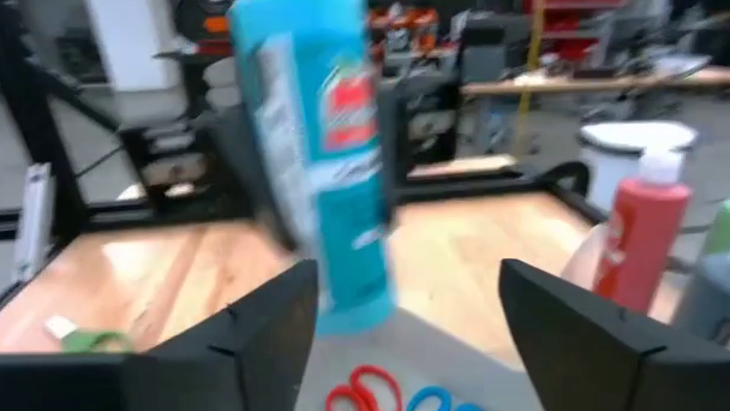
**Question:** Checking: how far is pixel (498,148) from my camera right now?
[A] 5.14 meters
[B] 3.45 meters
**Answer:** B

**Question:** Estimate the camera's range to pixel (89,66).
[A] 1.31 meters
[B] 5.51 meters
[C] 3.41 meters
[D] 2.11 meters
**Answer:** B

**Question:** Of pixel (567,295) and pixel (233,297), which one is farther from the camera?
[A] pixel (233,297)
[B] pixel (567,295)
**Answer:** A

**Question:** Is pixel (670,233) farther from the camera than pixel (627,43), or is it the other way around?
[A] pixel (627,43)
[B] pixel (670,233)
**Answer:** A

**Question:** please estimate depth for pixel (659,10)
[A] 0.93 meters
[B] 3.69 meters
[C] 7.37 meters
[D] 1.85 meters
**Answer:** B

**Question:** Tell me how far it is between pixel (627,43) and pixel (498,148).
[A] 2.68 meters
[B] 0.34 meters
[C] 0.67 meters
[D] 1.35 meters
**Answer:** D

